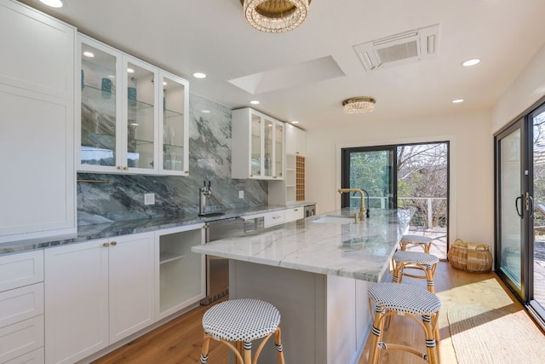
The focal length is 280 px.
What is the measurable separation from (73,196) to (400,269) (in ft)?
8.44

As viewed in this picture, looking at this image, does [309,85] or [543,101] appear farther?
[309,85]

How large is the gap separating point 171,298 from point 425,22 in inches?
118

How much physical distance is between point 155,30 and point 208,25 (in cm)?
40

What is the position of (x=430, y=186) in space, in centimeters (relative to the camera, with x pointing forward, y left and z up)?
(621, -355, -10)

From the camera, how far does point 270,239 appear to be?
162 centimetres

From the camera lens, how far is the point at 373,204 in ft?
16.4

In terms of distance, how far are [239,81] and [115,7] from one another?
149cm

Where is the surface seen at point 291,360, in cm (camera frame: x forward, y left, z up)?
(140, -10, -90)

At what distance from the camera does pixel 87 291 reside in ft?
5.90

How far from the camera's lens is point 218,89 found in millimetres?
3186

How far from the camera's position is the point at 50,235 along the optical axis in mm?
1722

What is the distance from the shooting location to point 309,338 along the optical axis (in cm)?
136

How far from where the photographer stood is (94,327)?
72.4 inches

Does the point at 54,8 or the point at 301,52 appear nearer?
the point at 54,8

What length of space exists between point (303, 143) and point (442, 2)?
3.85m

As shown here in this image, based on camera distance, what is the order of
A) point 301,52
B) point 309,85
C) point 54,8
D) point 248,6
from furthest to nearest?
1. point 309,85
2. point 301,52
3. point 54,8
4. point 248,6

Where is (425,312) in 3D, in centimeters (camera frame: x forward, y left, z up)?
(142, -78, -67)

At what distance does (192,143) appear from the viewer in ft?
11.0

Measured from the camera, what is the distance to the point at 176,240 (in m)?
2.80

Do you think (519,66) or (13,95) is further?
(519,66)

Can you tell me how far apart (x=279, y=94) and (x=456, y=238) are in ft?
11.4

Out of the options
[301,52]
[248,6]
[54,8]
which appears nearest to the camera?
[248,6]
